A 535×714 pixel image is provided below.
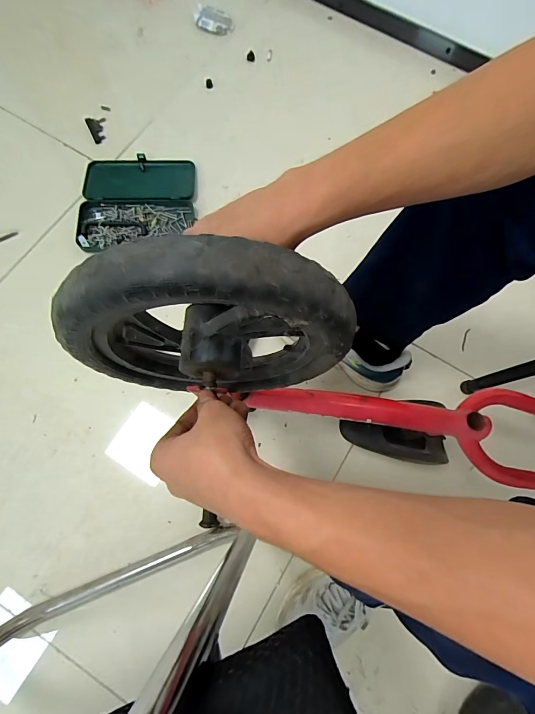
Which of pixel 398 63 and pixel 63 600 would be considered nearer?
pixel 63 600

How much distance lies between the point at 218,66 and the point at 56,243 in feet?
2.03

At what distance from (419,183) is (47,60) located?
3.509ft

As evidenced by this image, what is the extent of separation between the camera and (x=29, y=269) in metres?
0.74

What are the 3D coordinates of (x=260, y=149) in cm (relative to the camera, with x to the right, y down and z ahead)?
(-1.7, -51.0, 90.7)

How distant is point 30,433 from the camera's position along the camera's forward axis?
69.5 cm

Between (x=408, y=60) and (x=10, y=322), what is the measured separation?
1163 millimetres

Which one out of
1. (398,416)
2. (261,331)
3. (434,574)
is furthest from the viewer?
(398,416)

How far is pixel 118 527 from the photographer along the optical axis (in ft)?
2.14

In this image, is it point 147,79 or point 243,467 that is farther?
point 147,79

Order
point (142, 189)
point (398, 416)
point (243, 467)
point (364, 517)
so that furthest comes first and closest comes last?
1. point (142, 189)
2. point (398, 416)
3. point (243, 467)
4. point (364, 517)

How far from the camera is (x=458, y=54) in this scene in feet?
3.21

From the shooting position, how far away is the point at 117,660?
60.1 cm

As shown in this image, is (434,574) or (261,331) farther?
(261,331)

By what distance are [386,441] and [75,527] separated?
561 millimetres

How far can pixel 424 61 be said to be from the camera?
0.98 meters

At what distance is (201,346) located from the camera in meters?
0.32

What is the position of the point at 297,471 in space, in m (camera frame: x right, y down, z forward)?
(0.058, 0.218, 0.705)

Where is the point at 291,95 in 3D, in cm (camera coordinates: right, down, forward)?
(6.5, -69.0, 97.6)

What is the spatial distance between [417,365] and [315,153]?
59.7 cm

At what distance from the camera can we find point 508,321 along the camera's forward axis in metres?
0.74

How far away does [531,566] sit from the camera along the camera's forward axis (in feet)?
0.52

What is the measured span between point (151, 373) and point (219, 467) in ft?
0.70
